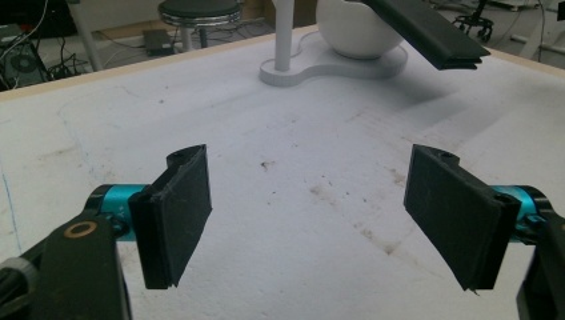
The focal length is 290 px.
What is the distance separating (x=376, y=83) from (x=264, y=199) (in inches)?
10.04

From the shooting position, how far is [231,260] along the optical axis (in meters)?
0.182

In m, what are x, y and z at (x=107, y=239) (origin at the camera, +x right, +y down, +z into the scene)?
(-0.037, 0.017, 0.061)

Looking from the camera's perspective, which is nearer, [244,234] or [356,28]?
[244,234]

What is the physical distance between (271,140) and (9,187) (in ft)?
0.687

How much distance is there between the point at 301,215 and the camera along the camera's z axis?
0.213 m

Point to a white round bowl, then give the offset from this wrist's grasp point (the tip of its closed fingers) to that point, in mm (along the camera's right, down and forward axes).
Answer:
[353, 31], offset (83, -170, 265)

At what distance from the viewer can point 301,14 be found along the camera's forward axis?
6.782ft

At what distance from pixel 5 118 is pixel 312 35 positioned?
1.388 feet

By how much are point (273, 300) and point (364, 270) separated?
0.060 metres

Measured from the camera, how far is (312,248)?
192 millimetres

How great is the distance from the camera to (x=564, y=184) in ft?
0.836

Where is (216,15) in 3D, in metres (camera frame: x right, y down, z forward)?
(-0.248, -0.543, 1.080)

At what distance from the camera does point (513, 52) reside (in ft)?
8.190

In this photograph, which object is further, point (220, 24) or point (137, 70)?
point (220, 24)

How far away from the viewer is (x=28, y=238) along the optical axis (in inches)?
7.34

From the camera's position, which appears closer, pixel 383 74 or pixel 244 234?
pixel 244 234

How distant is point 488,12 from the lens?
3.206 m
